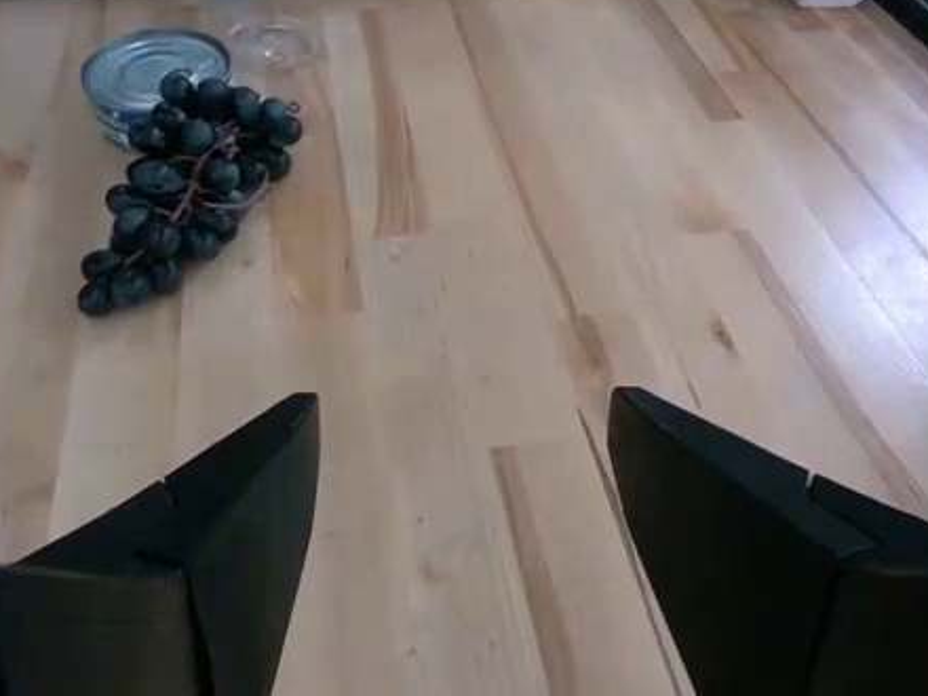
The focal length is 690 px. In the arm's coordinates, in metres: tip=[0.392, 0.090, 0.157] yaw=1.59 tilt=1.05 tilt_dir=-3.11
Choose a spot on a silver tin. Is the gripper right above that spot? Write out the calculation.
Silver tin: at (159, 72)
Where the gripper would land: (452, 670)
Error right in the image ≈ -0.161 m
Error up in the image ≈ 0.304 m
Image right, in the arm's axes = (cos(yaw), sin(yaw)) = (cos(1.59), sin(1.59)) = (-0.019, 1.000)
Image up, in the arm's axes = (-sin(yaw), cos(yaw)) = (-1.000, -0.019)
Move = error right · image right + error up · image up = -0.161 · (-0.019, 1.000) + 0.304 · (-1.000, -0.019) = (-0.301, -0.167) m
Goal = tip + move = (0.392, 0.090) + (-0.301, -0.167) = (0.091, -0.077) m
Length of the move = √((-0.301)² + (-0.167)²) = 0.344 m
Lined up (within 0.02 m)? 0.344 ≥ 0.02, so no
